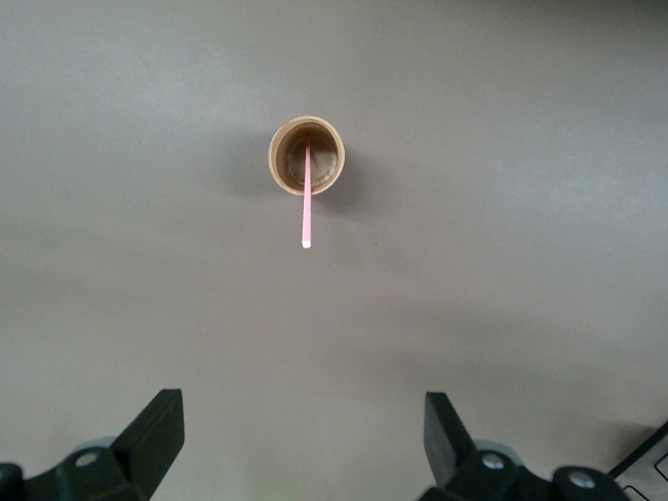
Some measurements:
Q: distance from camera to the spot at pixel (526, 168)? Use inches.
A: 22 inches
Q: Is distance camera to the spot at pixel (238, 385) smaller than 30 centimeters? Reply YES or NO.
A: NO
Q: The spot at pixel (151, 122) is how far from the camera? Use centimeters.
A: 55 centimeters
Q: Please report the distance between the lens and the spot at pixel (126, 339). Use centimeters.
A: 60 centimeters
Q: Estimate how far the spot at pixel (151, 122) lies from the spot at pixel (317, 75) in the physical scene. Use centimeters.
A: 23 centimeters
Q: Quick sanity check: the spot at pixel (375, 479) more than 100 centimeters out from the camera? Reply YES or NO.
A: NO
